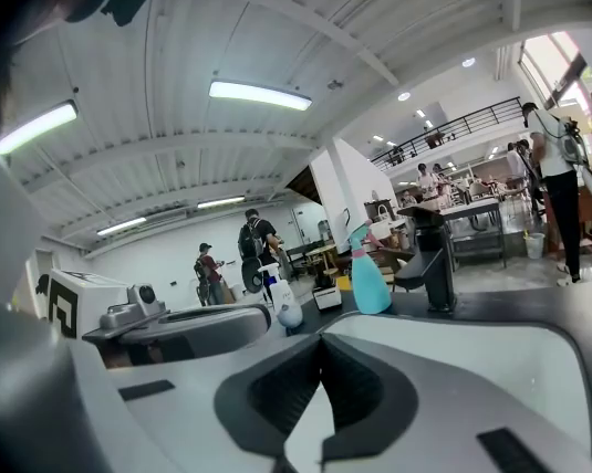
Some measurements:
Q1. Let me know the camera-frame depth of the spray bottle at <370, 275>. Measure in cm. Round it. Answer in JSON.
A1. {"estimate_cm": 35}

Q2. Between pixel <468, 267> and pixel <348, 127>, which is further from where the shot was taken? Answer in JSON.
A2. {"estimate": "pixel <348, 127>"}

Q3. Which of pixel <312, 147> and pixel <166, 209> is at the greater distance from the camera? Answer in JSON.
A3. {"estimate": "pixel <166, 209>"}

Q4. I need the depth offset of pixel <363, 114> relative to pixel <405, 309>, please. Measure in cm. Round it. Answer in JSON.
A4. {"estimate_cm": 201}

